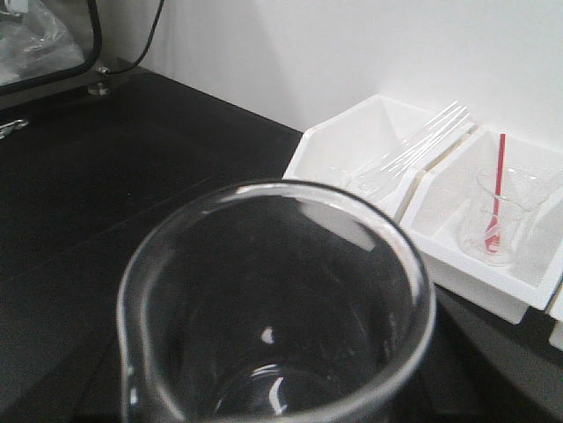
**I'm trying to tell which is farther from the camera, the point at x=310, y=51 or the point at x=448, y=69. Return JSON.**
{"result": "point at x=310, y=51"}

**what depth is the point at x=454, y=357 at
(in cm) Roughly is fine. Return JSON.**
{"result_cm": 9}

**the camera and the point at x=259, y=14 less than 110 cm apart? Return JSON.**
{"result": true}

